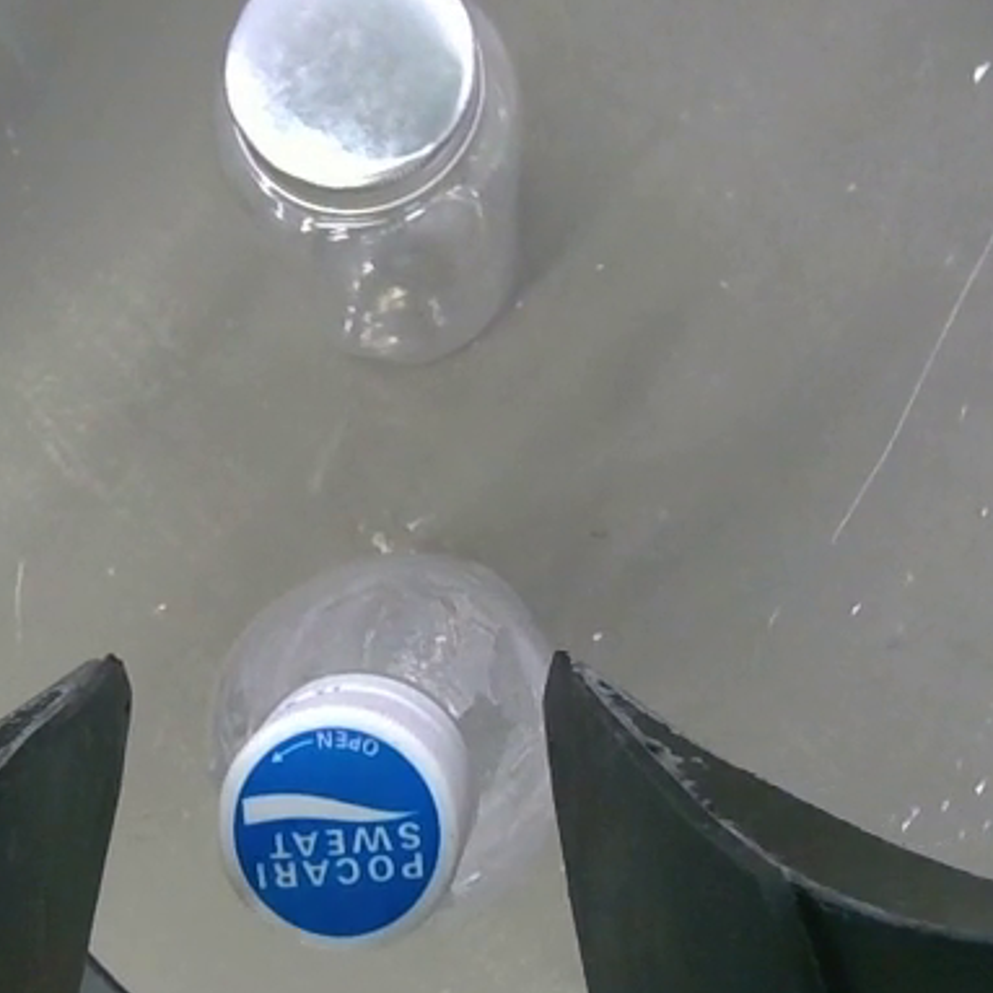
Question: If the rule is 'grab the wide greyish cap at (x=348, y=60) unless it is closer to the camera than the blue cap at (x=343, y=838)', should the wide greyish cap at (x=348, y=60) be grabbed?
A: no
B: yes
Answer: B

Question: Would shoving the blue cap at (x=343, y=838) rightward bring it closer to the middle of the picture?
A: yes
B: no
Answer: A

